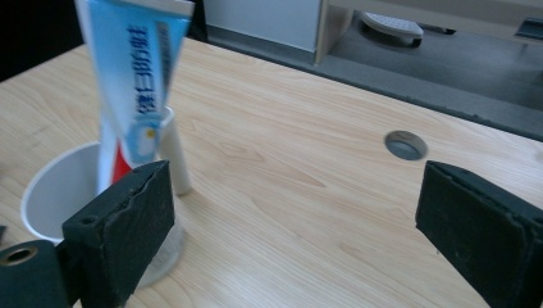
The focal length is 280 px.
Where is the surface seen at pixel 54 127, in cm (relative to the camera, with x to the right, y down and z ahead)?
(-27.3, -3.3, 34.8)

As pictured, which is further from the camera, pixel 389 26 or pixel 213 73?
pixel 389 26

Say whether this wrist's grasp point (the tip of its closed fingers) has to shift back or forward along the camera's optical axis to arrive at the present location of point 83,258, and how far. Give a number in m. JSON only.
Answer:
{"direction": "back", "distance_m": 0.055}

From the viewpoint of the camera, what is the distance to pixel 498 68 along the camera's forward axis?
59.12 inches

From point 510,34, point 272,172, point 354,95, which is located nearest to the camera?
point 272,172

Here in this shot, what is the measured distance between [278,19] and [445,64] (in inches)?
37.24

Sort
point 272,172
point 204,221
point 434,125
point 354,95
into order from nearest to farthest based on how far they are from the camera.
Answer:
point 204,221
point 272,172
point 434,125
point 354,95

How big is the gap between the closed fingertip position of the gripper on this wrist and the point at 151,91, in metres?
0.087

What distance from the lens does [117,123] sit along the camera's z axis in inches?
5.55

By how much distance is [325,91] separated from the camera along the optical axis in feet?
1.292

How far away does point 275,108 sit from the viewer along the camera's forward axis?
0.370 metres

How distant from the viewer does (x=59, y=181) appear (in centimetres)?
19.0

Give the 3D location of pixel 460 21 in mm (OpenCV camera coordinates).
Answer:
(757, -530, 1104)

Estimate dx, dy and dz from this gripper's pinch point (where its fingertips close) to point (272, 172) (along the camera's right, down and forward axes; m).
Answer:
(-0.008, 0.014, 0.186)

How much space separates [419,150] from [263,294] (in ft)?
0.773

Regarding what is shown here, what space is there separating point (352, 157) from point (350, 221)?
8.1 centimetres

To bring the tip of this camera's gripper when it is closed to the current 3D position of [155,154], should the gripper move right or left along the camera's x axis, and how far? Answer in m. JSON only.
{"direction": "left", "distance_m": 0.075}

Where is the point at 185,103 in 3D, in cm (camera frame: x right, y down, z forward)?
(-11.7, -6.9, 37.8)

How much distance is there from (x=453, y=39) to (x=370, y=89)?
82.6cm

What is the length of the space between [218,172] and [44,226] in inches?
6.03

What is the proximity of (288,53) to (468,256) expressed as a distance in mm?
1585

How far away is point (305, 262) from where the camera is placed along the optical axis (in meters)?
0.235

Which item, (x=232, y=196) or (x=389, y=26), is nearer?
(x=232, y=196)

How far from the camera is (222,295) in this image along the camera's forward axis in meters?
0.217

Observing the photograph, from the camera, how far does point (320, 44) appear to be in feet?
4.771

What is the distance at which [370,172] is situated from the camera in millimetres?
299

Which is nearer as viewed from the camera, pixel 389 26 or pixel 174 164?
pixel 174 164
